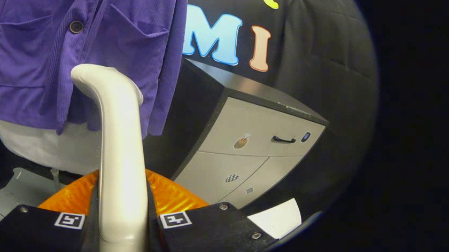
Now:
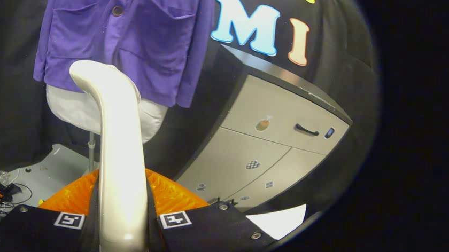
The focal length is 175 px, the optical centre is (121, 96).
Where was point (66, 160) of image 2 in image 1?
[30, 184]
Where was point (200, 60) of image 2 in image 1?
[173, 84]
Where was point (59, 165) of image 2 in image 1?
[24, 189]
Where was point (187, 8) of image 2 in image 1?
[160, 22]
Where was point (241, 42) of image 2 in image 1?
[203, 53]
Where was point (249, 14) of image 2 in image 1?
[211, 24]
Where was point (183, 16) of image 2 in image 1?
[156, 33]
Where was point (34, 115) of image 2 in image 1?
out of view
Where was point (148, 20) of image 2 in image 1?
[114, 38]
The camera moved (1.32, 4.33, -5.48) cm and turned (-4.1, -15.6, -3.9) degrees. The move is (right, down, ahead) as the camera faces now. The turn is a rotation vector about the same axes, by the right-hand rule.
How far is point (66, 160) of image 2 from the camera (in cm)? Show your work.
Same point in image 1: (30, 184)
Lens distortion: too large to triangulate
Estimated depth ~ 125.8 cm
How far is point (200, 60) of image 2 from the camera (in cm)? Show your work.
Same point in image 1: (173, 84)
Lens distortion: too large to triangulate
Estimated depth ~ 31.3 cm
